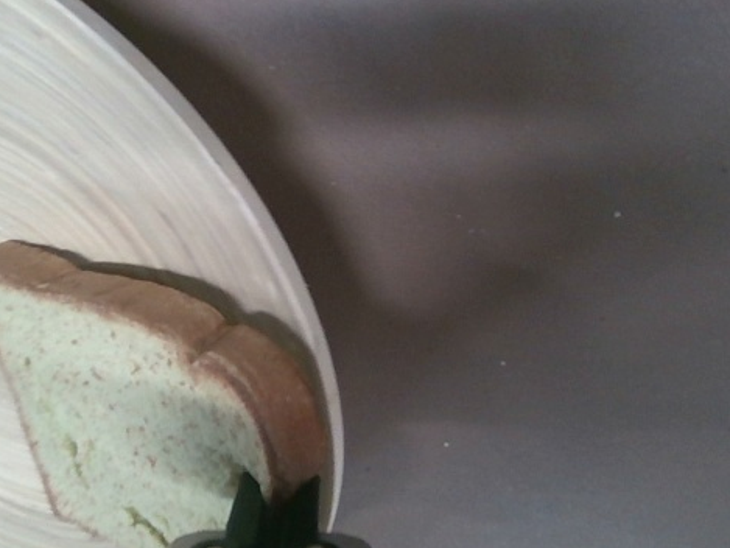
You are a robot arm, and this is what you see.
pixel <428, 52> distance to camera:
162 millimeters.
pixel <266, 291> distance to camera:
154 millimeters.
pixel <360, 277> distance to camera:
195 millimeters.
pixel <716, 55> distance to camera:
149 millimeters.
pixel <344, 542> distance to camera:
126 millimeters.
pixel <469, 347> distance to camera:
196 millimeters.
